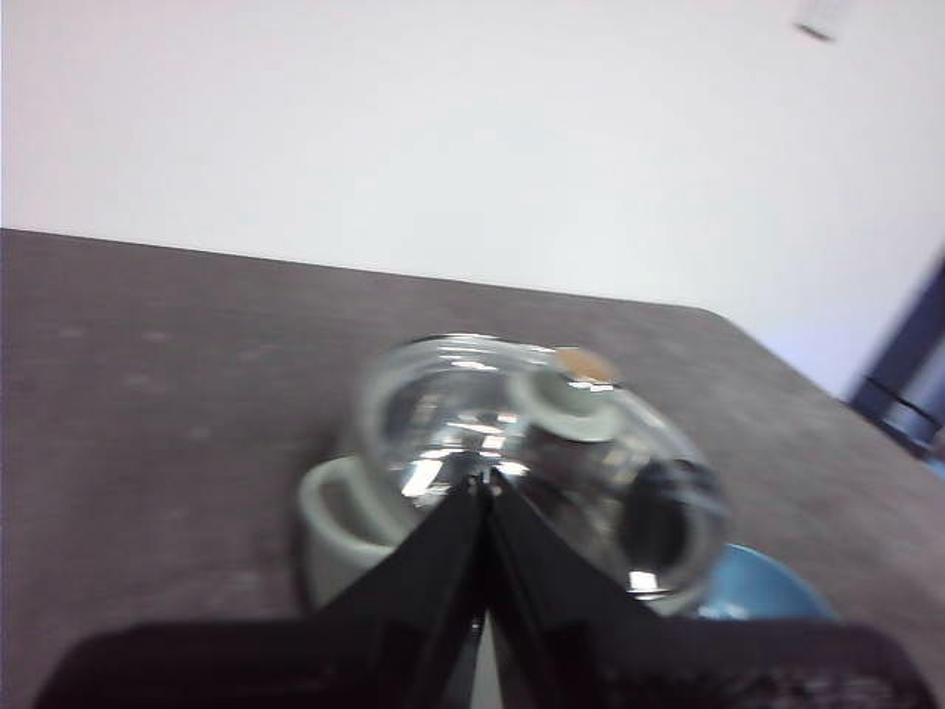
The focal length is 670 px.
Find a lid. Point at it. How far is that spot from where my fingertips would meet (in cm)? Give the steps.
Where the fingertips would meet: at (483, 491), depth ≈ 13.3 cm
Lid: at (454, 406), depth ≈ 47.3 cm
Ahead = object depth - fingertip depth = 47.3 - 13.3 = 34.0 cm
Right of the fingertips ≈ -2.1 cm
Down from the fingertips ≈ 1.0 cm
Straight-line distance = sqrt(ahead^2 + right^2 + down^2) = sqrt(34.0^2 + (-2.1)^2 + 1.0^2) = 34.1 cm
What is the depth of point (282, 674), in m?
0.052
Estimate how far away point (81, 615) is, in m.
0.361
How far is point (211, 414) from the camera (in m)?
0.535
